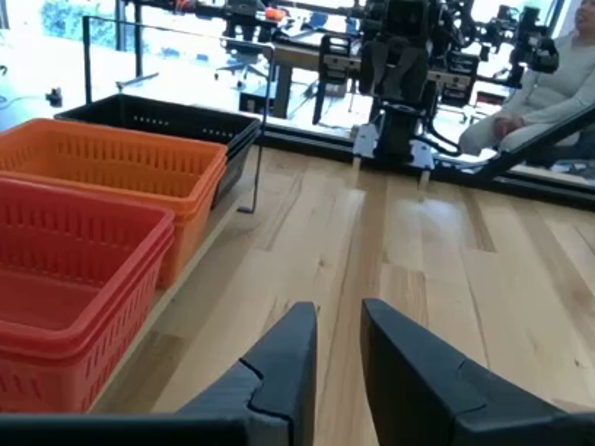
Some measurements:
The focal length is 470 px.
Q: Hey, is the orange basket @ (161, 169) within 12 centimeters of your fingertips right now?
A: Nope.
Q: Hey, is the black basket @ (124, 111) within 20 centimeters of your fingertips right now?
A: Nope.
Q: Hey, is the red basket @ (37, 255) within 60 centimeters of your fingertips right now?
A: Yep.
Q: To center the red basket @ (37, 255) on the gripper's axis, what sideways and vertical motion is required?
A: Left: 16.8 centimeters and down: 5.3 centimeters.
